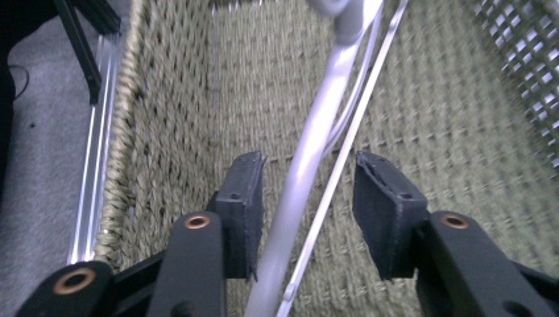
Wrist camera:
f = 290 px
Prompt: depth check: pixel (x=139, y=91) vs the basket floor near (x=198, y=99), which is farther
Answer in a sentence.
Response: Of pixel (x=139, y=91) and the basket floor near (x=198, y=99), the more remote from the camera is the basket floor near (x=198, y=99).

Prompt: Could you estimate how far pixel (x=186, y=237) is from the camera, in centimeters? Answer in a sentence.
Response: The range from the camera to pixel (x=186, y=237) is 6.5 centimeters.

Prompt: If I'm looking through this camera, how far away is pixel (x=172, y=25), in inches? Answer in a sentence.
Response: Along the camera's viewing axis, pixel (x=172, y=25) is 7.4 inches out.

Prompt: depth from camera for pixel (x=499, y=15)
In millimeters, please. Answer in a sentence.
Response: Relative to the camera, pixel (x=499, y=15) sits at a depth of 232 millimeters.

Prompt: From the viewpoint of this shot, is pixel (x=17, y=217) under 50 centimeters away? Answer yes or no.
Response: No

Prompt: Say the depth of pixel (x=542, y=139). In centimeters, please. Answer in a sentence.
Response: From the lens, pixel (x=542, y=139) is about 20.8 centimeters away.

